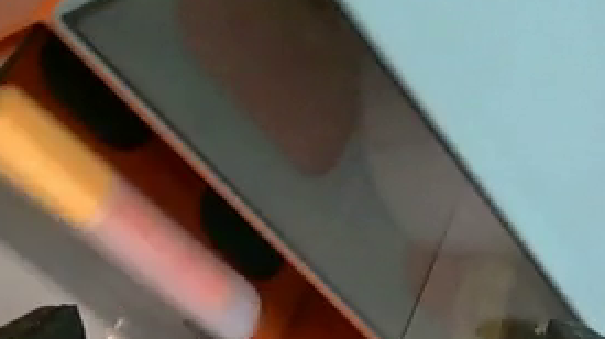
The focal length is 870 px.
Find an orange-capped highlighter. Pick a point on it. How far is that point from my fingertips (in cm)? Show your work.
Where the fingertips would meet: pixel (305, 336), depth ≈ 14.9 cm
Orange-capped highlighter: pixel (20, 141), depth ≈ 24.6 cm
Forward = object depth - fingertip depth = 24.6 - 14.9 = 9.7 cm
Right of the fingertips ≈ -8.5 cm
Down from the fingertips ≈ -4.4 cm
Total distance = sqrt(forward^2 + right^2 + down^2) = sqrt(9.7^2 + (-8.5)^2 + (-4.4)^2) = 13.6 cm
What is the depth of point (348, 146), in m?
0.191
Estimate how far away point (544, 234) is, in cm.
20.3
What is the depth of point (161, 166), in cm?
29.6
